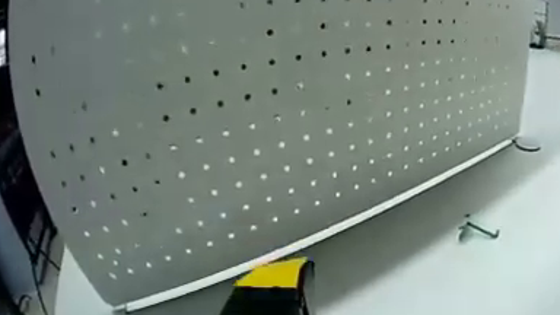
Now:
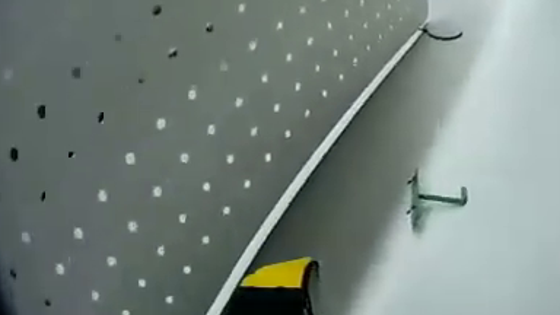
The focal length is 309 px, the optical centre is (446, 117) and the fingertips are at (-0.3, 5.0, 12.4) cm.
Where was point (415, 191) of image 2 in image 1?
[467, 220]
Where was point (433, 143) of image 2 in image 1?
[491, 203]
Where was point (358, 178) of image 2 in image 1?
[432, 210]
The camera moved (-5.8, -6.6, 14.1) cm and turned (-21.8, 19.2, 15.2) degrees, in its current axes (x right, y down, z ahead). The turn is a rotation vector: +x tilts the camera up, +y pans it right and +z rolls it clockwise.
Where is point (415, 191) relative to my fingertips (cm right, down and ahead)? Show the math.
In image 1: (467, 220)
Lens distortion: small
Corrected for the turn = (467, 220) rotated by (21.8, -19.2, -15.2) degrees = (373, 105)
Parallax in y = 105 - 191 = -86 px
Pixels from centre = 105 - 117 = -12 px
Depth = (focal length · move down - pixels from centre · move ahead) / parallax = (309 · (-6.6) - (-12) · 14.1) / (-86) = (-2039.4 - (-169.2)) / (-86) = -1870.2 / (-86) = 21.7 cm
Right of the camera = (x - centre x) · depth / focal length = (415 - 446) · 21.7 / 309 = -2.2 cm
Down from the camera = (y - centre y) · depth / focal length = (191 - 117) · 21.7 / 309 = 5.2 cm
From the fingertips = (right, down, depth) - fingertips = (-2.2, 5.2, 21.7) - (-0.3, 5.0, 12.4) = (-1.9, 0.2, 9.3) cm
Would the fingertips close on that exact spot? no
